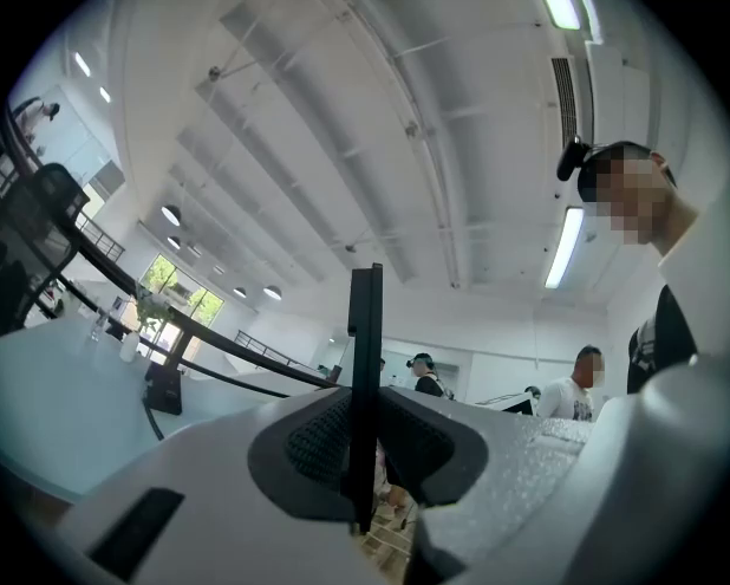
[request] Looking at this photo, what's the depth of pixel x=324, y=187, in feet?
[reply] 9.8 feet
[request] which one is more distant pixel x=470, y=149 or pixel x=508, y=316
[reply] pixel x=508, y=316
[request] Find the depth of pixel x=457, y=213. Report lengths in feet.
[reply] 7.1 feet
